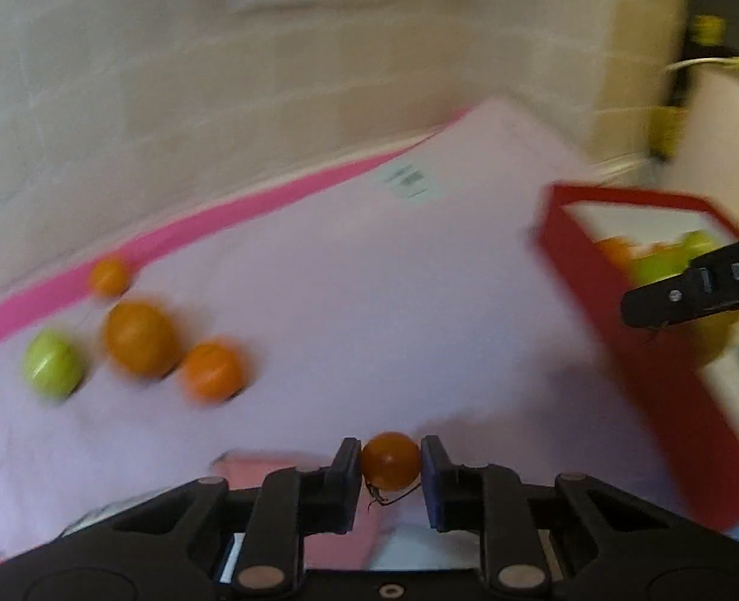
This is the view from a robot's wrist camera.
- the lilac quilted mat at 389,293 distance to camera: 34 cm
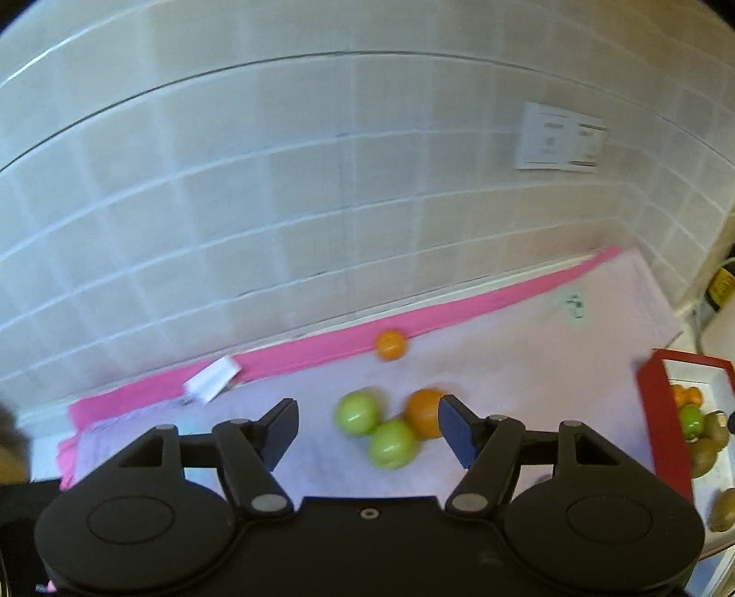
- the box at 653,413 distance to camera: 33 cm
